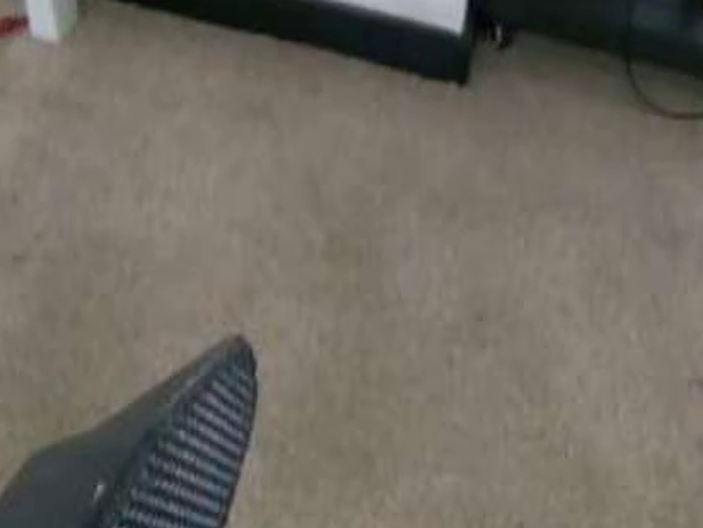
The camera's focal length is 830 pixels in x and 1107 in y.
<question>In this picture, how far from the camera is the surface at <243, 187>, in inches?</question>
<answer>Approximately 32.6 in.</answer>
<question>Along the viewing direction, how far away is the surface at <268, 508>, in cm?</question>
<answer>Around 61.0 cm.</answer>
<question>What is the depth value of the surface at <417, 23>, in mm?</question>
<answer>Roughly 954 mm.</answer>
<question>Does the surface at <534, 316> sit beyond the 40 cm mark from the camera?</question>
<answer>Yep</answer>
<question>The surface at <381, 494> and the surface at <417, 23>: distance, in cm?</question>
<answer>Somewhere around 47.4 cm.</answer>
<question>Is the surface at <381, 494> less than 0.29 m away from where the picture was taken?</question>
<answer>Nope</answer>
